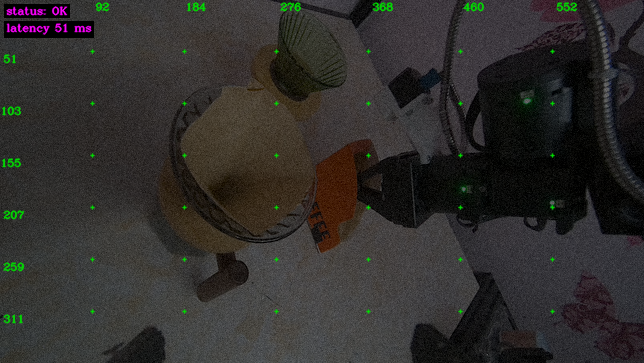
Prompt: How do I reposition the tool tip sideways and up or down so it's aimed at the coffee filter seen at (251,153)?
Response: Left: 0.026 m; up: 0.014 m

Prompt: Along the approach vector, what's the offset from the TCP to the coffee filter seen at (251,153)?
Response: 0.151 m

